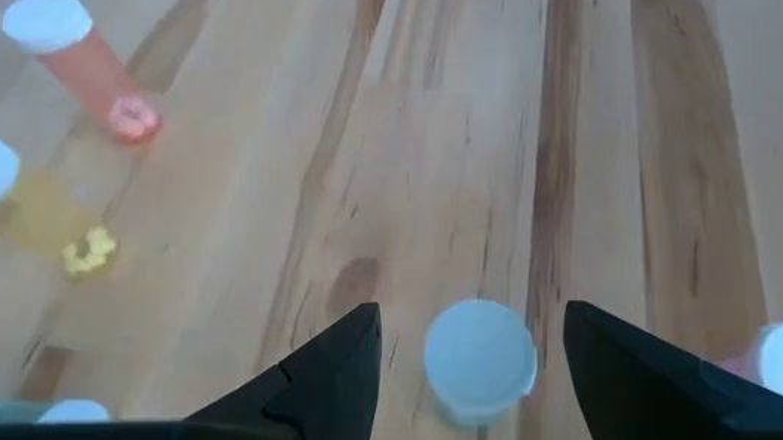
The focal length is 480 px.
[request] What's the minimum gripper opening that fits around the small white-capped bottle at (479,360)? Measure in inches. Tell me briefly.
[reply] The true width of the small white-capped bottle at (479,360) is 1.1 in.
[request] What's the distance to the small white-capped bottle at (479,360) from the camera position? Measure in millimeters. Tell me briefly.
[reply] The range from the camera to the small white-capped bottle at (479,360) is 113 mm.
